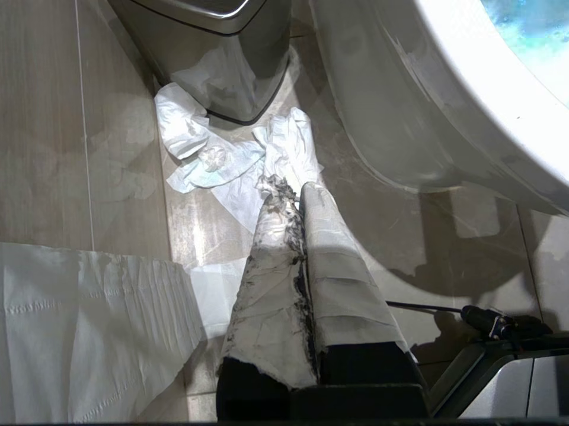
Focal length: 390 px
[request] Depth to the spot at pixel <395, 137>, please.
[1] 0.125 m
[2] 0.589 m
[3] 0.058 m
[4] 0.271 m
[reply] 2
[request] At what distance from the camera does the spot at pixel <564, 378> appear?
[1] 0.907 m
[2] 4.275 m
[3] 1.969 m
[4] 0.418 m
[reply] 4
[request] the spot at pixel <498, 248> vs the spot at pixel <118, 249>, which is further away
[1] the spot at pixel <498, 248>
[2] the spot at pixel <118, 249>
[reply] 1
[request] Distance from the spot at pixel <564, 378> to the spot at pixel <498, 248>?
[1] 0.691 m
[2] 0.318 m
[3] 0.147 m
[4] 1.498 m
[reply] 2
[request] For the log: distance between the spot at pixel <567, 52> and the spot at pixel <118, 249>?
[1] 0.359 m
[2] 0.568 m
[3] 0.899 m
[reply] 2
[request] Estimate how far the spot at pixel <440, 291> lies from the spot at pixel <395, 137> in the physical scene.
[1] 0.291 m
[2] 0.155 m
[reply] 1
